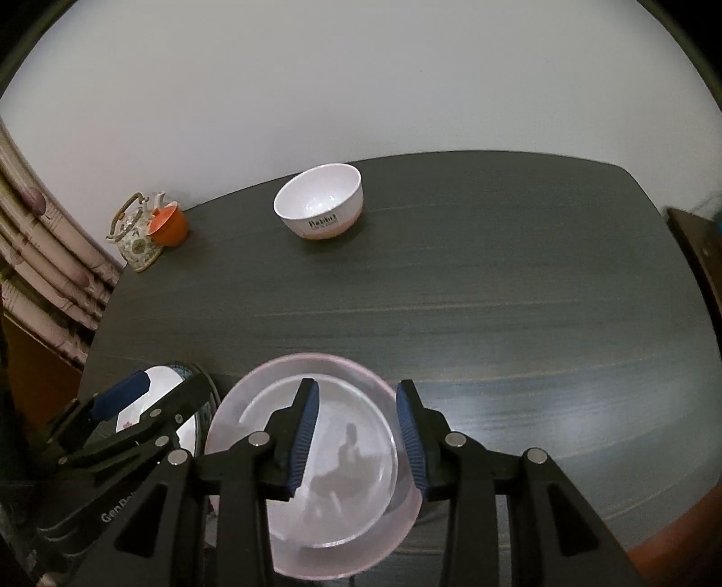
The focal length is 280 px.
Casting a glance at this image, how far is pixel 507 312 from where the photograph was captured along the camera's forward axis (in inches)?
9.82

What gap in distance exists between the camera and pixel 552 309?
0.24 metres

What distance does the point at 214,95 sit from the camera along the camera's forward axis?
1.057 feet

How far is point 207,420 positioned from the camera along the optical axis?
23.5 centimetres

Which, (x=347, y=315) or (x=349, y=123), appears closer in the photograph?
(x=347, y=315)

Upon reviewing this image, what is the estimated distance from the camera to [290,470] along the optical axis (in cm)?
7.0

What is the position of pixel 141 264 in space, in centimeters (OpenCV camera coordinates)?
(-46.8, -10.1, 46.3)

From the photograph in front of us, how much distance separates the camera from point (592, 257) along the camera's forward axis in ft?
0.82

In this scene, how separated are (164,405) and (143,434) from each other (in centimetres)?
2.3

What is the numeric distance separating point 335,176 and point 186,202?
0.43m

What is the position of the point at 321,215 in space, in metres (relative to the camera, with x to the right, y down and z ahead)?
(-0.039, -0.107, 0.297)

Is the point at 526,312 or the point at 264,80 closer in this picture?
the point at 526,312

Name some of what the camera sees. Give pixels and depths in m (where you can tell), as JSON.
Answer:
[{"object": "pink plate", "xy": [253, 393], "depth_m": 0.189}, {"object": "white bowl", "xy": [352, 452]}]

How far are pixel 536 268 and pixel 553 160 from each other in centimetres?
28.0

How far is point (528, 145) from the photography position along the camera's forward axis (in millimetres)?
359

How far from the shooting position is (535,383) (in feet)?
0.69

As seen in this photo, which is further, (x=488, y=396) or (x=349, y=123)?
(x=349, y=123)

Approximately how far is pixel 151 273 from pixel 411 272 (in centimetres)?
51.3
